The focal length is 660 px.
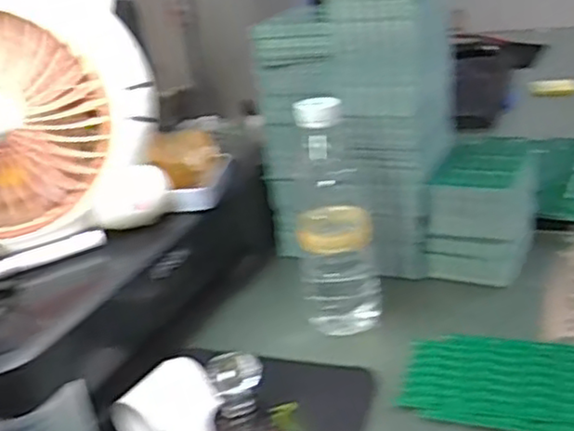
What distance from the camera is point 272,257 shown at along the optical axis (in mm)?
809

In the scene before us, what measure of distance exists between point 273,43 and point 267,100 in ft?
0.232

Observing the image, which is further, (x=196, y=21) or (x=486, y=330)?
(x=196, y=21)

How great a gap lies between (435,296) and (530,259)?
13.9 cm

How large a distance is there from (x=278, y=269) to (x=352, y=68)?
10.75 inches

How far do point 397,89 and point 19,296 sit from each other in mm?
384

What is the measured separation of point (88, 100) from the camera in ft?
1.904

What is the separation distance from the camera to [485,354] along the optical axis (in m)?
0.595

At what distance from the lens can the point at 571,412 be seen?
0.507m

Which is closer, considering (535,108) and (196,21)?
(535,108)

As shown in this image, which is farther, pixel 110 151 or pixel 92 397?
pixel 110 151

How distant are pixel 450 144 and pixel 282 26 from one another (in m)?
0.234

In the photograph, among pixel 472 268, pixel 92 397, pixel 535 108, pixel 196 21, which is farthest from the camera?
pixel 196 21

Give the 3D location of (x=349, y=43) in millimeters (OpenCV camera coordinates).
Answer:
(61, -168, 643)

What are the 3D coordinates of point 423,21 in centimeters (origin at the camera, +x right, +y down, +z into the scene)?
(13.1, -18.6, 62.8)

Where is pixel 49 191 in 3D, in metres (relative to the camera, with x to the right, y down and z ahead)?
(-0.201, -0.020, 0.573)

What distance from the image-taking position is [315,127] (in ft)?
1.892

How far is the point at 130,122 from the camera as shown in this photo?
59.7cm

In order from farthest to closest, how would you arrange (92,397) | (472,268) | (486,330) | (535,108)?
(535,108) > (486,330) > (472,268) > (92,397)

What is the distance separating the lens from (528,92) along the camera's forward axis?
1.201 meters

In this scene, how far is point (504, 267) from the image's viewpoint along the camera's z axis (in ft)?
2.211

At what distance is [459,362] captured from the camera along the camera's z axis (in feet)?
1.914

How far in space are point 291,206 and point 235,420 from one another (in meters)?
0.319
